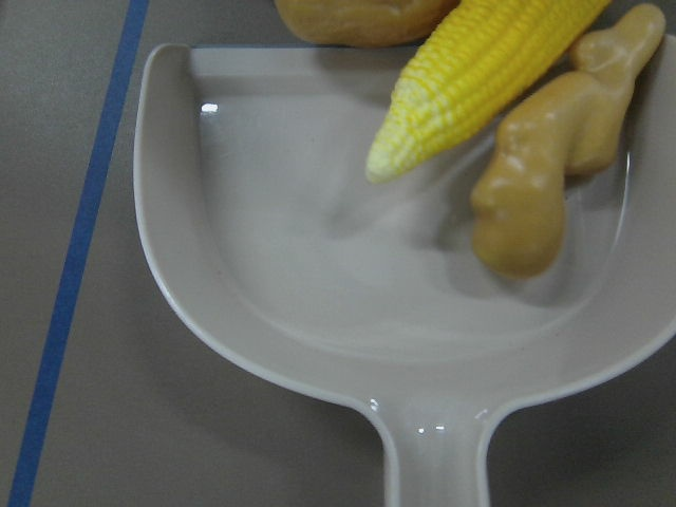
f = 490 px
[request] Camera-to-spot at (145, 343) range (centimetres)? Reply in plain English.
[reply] In camera coordinates, the spot at (145, 343) has a depth of 22 cm.
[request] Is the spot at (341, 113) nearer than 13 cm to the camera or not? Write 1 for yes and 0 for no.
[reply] 0
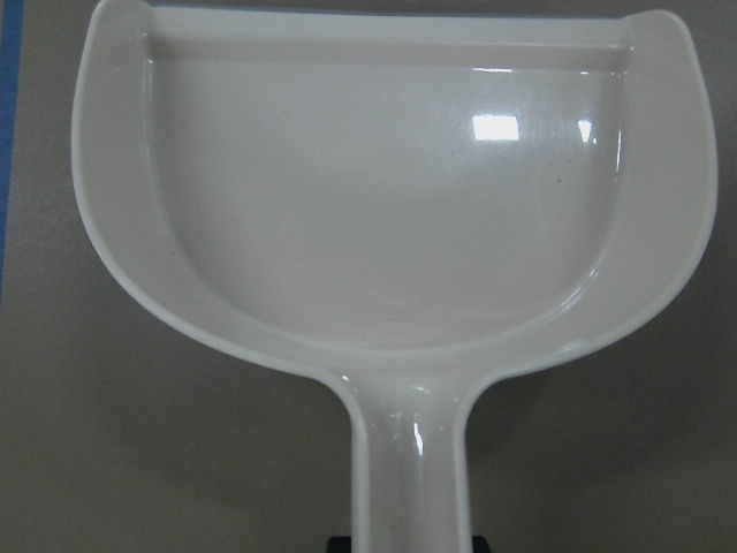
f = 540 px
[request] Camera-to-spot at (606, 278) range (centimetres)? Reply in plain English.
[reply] In camera coordinates, the spot at (606, 278) has a depth of 20 cm.
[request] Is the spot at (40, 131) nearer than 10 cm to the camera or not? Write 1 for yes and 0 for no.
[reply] 0
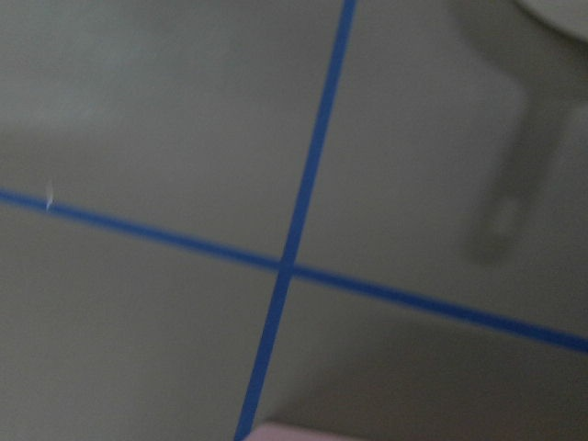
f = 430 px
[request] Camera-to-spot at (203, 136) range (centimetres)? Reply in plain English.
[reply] In camera coordinates, the spot at (203, 136) has a depth of 33 cm.
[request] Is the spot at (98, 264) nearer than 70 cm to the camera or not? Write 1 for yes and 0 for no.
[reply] 1
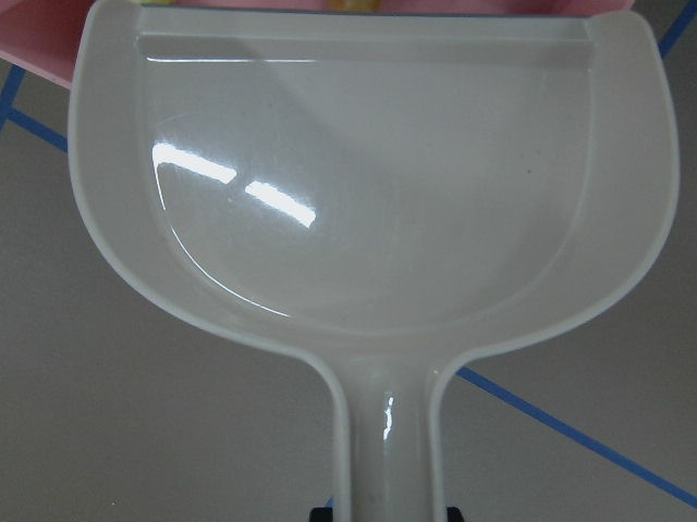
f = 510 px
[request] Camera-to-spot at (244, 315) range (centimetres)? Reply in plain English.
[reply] In camera coordinates, the spot at (244, 315) has a depth of 19 cm.
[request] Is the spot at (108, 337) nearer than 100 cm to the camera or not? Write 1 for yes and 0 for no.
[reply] 1
